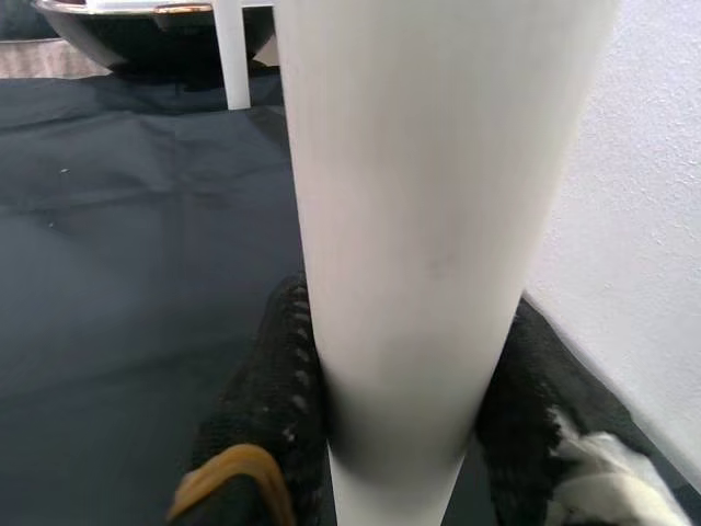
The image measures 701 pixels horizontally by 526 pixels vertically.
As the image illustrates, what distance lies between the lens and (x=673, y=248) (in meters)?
0.258

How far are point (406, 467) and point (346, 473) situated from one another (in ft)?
0.043

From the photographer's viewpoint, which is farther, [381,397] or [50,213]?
[50,213]

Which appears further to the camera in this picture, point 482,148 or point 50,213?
point 50,213

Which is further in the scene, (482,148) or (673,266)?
(673,266)

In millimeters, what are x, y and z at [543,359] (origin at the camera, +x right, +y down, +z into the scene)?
(27, 15, 63)

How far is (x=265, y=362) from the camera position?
6.2 cm

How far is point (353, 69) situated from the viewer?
5.2 centimetres

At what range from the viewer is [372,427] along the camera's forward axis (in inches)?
2.69

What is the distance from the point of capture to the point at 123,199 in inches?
12.77

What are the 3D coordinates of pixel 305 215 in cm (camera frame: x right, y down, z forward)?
(-0.6, -0.5, 5.7)

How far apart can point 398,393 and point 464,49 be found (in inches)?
1.76

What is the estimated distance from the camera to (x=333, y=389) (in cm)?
6.8

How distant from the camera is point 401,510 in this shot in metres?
0.081

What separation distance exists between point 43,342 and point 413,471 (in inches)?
8.74

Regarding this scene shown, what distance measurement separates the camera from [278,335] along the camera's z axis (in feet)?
0.216

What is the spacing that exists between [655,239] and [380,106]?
28.0 cm

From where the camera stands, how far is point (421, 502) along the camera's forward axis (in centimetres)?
8.0

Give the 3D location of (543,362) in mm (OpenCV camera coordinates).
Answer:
(27, 15, 63)

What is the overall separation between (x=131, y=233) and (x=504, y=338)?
282 millimetres
